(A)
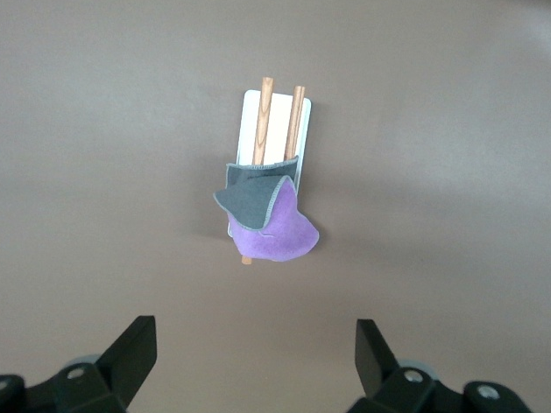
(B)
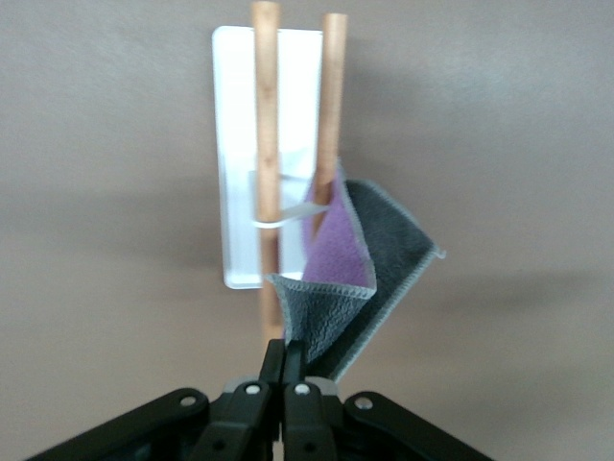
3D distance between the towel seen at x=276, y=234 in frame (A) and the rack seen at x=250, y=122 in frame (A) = 0.20 m
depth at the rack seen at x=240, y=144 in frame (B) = 0.33 m
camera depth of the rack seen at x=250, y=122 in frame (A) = 0.54 m
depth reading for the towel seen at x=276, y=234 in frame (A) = 0.46 m
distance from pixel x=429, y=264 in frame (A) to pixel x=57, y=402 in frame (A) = 0.60 m
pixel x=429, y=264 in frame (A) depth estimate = 0.59 m
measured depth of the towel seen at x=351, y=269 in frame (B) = 0.17 m
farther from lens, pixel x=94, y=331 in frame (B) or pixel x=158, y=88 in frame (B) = Pixel x=94, y=331 in frame (B)
